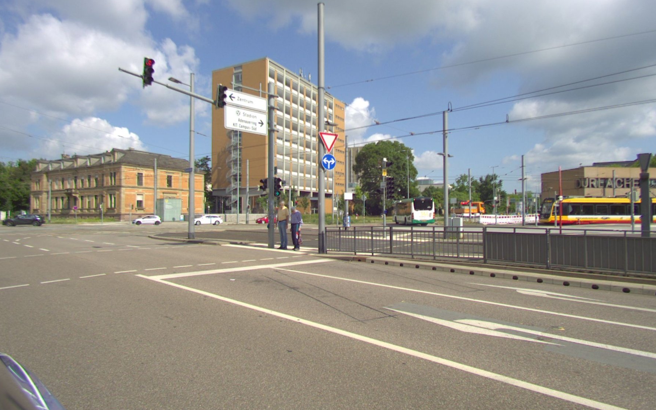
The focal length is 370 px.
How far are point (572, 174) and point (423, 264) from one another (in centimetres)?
5512

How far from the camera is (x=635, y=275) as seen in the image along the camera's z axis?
25.2 ft

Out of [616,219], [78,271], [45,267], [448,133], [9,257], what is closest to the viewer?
[78,271]

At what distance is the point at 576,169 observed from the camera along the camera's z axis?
5321cm

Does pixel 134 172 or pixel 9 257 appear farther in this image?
pixel 134 172

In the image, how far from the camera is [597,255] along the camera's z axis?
811cm

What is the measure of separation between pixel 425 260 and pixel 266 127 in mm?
8516

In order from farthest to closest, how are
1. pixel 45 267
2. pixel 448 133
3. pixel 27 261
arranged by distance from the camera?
pixel 448 133 > pixel 27 261 > pixel 45 267

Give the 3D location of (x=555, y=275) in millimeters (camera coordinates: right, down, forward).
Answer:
(5157, 1553, 8440)

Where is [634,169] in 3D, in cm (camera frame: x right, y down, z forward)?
(4321, -496, 5237)

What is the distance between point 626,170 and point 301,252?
57513mm

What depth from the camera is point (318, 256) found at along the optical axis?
13.0 metres

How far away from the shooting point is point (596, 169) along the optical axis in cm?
5180

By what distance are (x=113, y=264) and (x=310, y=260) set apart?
5.60 m

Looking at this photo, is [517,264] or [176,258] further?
[176,258]

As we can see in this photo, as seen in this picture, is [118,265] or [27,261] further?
[27,261]

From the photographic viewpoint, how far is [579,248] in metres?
8.30

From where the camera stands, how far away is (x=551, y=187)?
58.5 m

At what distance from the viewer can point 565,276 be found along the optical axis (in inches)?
328

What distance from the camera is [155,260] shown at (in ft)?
35.6

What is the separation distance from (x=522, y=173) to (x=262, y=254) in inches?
1325

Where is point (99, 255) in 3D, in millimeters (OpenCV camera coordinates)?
(-7729, 1659, 12340)

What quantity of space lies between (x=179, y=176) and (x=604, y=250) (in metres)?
81.1
